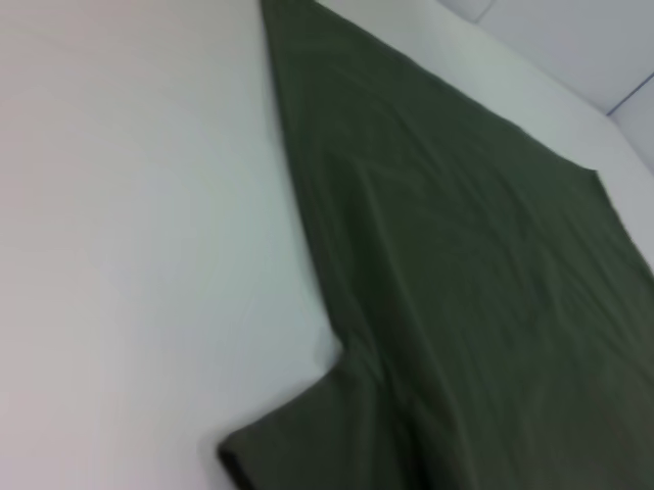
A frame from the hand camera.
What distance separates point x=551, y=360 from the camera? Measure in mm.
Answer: Approx. 425mm.
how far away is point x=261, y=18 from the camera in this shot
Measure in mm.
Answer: Approx. 507mm.
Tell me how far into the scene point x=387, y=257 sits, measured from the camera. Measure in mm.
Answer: Approx. 382mm.
